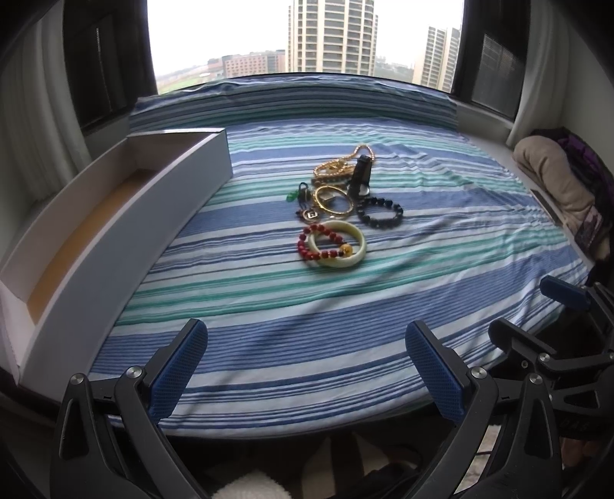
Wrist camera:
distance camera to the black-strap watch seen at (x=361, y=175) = 0.348 m
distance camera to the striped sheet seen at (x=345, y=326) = 0.240 m
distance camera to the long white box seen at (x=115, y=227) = 0.205 m
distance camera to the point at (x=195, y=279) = 0.273 m
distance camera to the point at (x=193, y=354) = 0.096 m
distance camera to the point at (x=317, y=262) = 0.293 m
